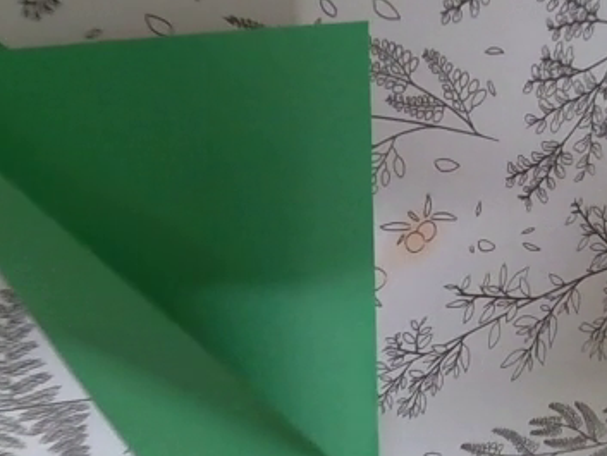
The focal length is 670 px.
<question>How far back from the plane near 210,289 is the spot at pixel 442,343 along the optical axis?</question>
<answer>3.8 centimetres</answer>
<question>I need to know which of the spot at pixel 592,451 and the spot at pixel 496,24 is farther from the camera.</question>
<answer>The spot at pixel 592,451</answer>
<question>Can you tell how far the spot at pixel 98,291 is from the camera?</question>
<answer>12.1 centimetres</answer>
<question>depth check: the spot at pixel 145,367 vs the spot at pixel 595,23, which is farther</question>
<answer>The spot at pixel 595,23</answer>
<question>At what distance from the camera does the spot at pixel 110,86 appear?</question>
<answer>11.4 centimetres</answer>
<question>I'd like to know the distance between the spot at pixel 145,367 and the plane near 210,289.</question>
<answer>2.0 centimetres</answer>
